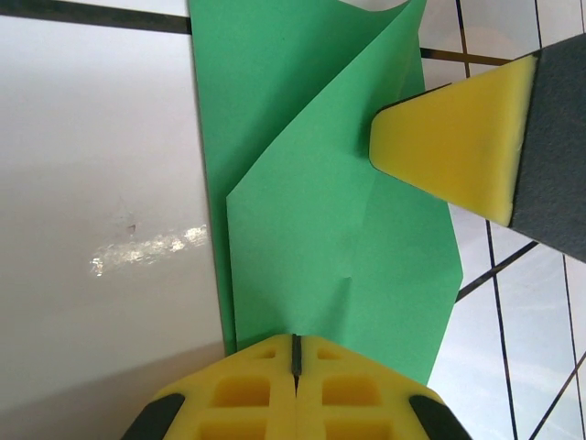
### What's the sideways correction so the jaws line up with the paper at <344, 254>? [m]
0.014 m to the right.

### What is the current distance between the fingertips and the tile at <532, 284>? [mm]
Approx. 173 mm.

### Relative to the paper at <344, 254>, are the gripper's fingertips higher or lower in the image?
Lower.

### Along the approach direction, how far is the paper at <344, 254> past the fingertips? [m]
Approx. 0.024 m.

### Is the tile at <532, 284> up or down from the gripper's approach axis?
Down.

